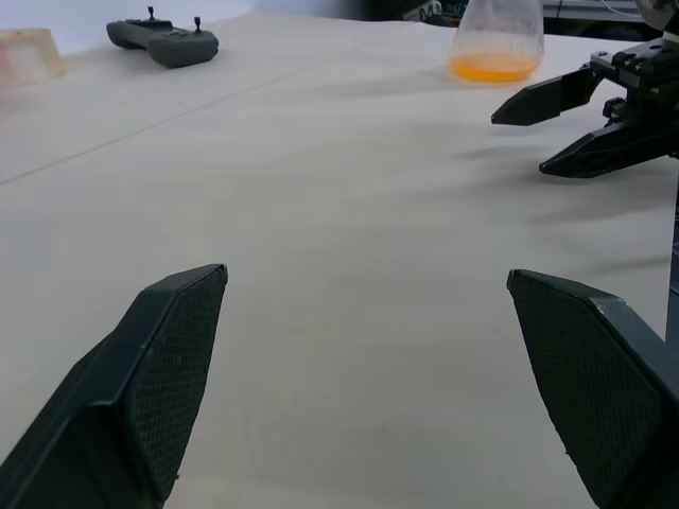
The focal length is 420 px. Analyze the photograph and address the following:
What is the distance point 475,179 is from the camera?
0.289 meters

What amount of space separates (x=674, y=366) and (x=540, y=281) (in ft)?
0.101

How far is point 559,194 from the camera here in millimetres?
270

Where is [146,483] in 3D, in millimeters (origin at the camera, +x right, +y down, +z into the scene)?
(-29, 34, 63)

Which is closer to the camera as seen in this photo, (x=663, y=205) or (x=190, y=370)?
(x=190, y=370)

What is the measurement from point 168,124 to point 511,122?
30.7 cm

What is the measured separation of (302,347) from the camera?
0.174m

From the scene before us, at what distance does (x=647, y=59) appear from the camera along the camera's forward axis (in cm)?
25.1

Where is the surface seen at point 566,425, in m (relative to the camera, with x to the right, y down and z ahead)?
(0.042, 0.031, 0.077)

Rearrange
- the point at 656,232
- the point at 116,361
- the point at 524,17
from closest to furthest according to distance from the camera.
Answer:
the point at 116,361 < the point at 656,232 < the point at 524,17

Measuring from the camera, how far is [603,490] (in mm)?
67

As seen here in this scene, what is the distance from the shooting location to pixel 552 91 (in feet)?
1.022

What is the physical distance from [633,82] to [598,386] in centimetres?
26.9

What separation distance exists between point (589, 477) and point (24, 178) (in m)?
0.391

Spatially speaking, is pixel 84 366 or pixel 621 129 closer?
pixel 84 366

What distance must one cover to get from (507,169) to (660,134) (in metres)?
0.092

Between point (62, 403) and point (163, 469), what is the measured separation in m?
0.020

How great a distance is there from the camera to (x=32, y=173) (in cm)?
32.6

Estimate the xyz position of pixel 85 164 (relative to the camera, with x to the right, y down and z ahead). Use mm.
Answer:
(-204, -74, 335)

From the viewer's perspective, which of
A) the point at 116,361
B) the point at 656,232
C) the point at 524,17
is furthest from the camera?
the point at 524,17

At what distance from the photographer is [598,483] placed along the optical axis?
6.7 centimetres

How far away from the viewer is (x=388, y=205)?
0.268m

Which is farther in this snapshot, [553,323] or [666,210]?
[666,210]
